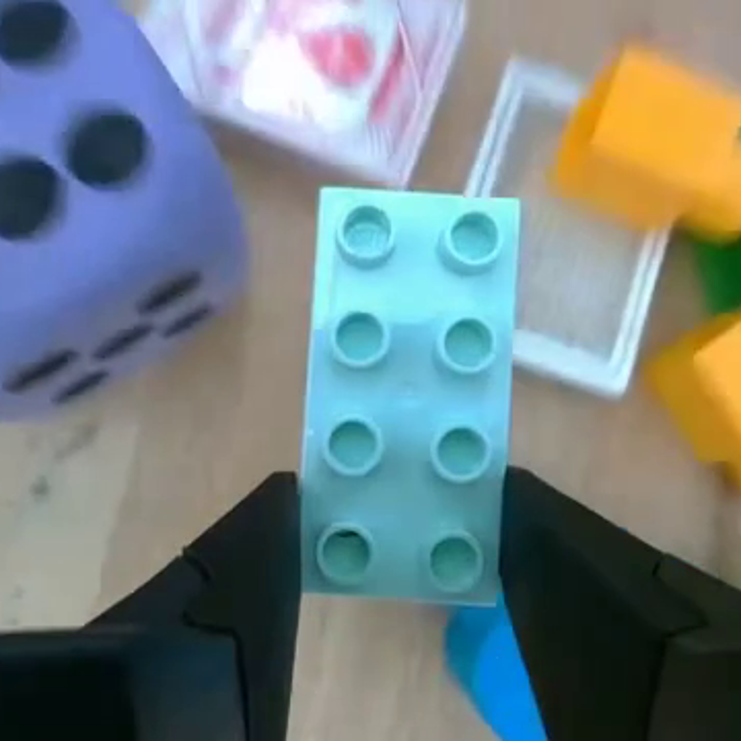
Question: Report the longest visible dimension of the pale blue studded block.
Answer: 5.9 centimetres.

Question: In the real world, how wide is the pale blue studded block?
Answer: 2.9 centimetres.

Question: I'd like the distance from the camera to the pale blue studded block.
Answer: 9.7 centimetres.

